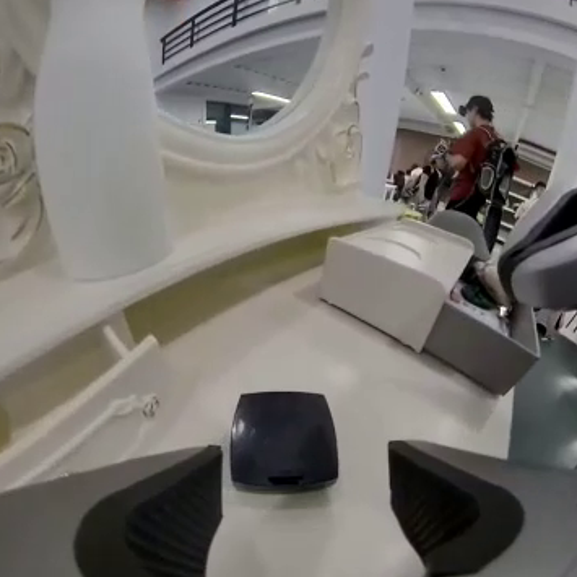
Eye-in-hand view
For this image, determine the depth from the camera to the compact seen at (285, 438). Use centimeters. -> 14.6 cm.
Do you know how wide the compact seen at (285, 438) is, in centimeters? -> 6.7 cm.
